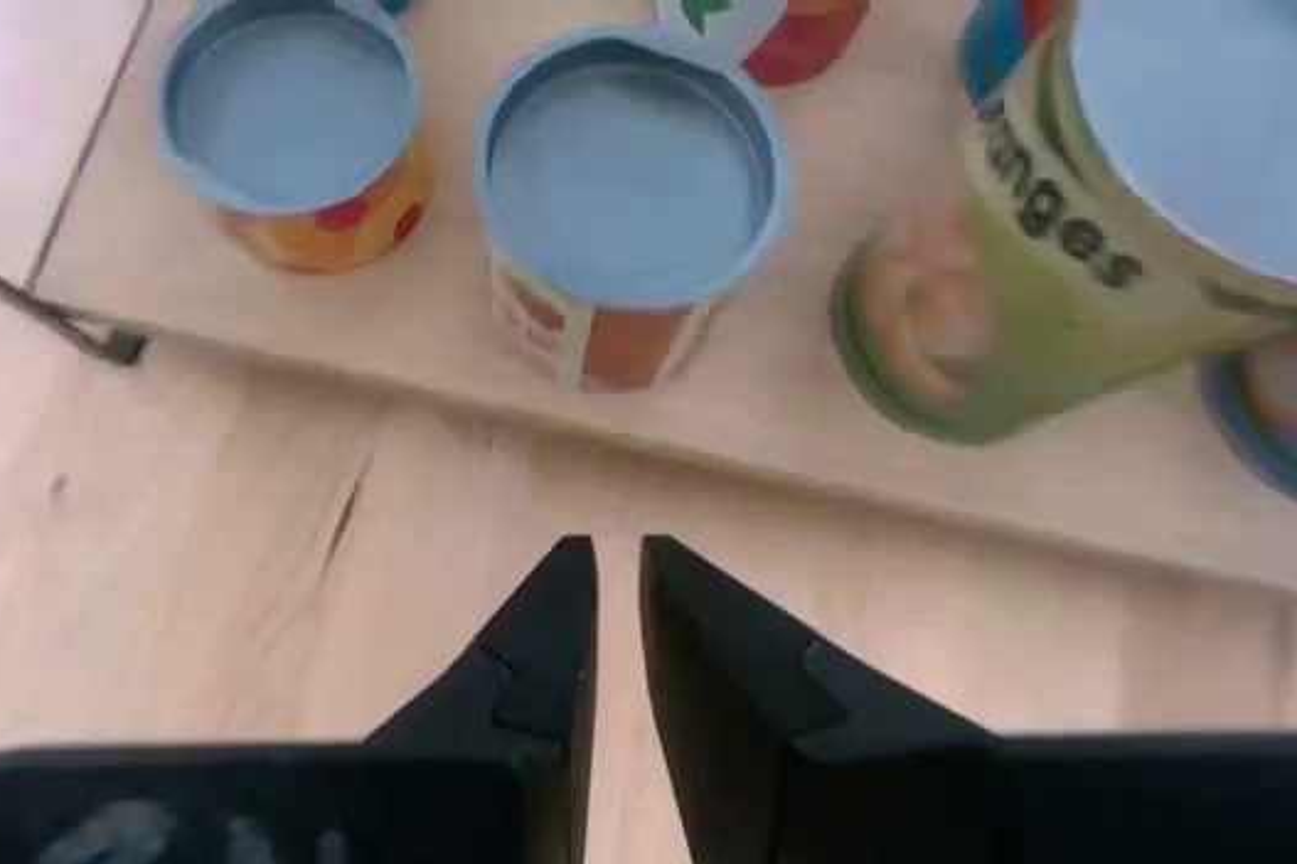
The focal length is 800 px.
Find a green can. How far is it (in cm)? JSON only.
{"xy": [1034, 291], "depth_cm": 14.2}
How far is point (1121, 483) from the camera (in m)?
0.205
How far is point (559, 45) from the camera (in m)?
0.165
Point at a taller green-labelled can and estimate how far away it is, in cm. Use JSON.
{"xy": [1111, 244], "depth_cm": 12.4}
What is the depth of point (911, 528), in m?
0.245
